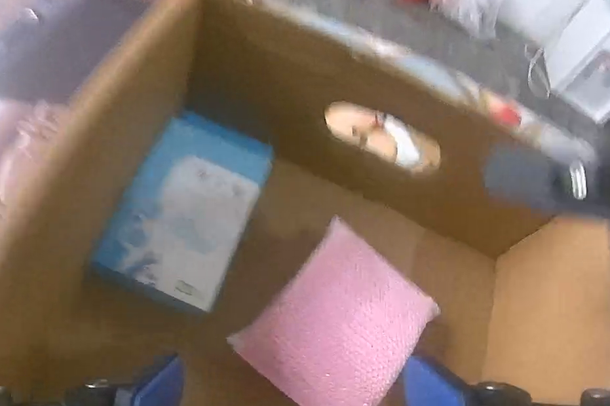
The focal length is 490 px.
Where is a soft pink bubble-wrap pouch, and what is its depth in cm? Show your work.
Pixel: (333, 323)
Opposite edges: (286, 284), (395, 380)
Span in the image = √((395 − 286)² + (380 − 284)²) = 145 px
Physical span ≈ 8.4 cm
Distance from the camera = focal length × physical span ÷ span in the image = 490 × 8.4 ÷ 145 = 28.4 cm
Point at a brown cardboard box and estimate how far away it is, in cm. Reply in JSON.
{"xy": [544, 316], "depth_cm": 28.1}
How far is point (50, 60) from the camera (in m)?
0.38
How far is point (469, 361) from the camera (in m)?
0.32
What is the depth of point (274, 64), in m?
0.26
